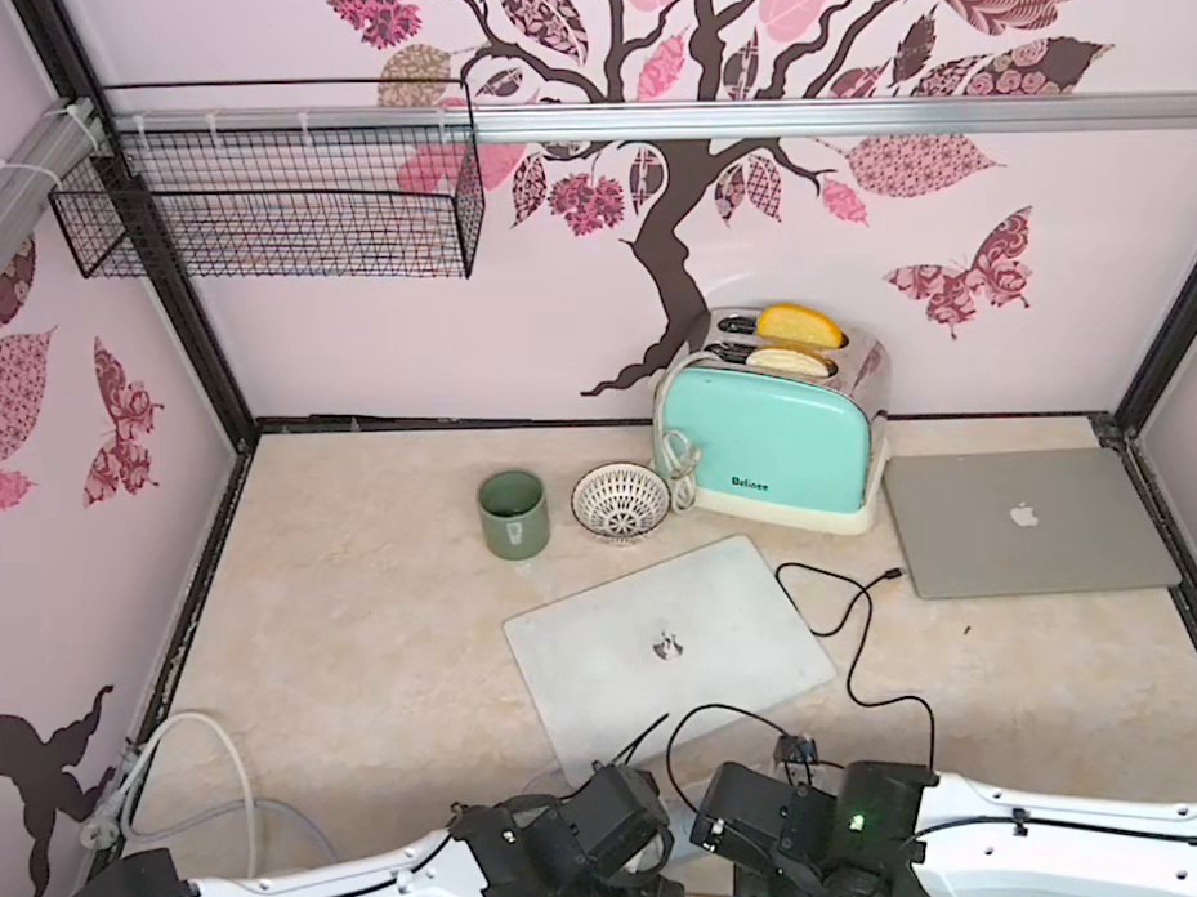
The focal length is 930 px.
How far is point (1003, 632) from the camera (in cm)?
103.5
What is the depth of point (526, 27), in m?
0.89
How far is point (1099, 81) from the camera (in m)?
0.94
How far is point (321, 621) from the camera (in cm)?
105.0
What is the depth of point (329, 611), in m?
1.06
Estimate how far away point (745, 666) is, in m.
1.00
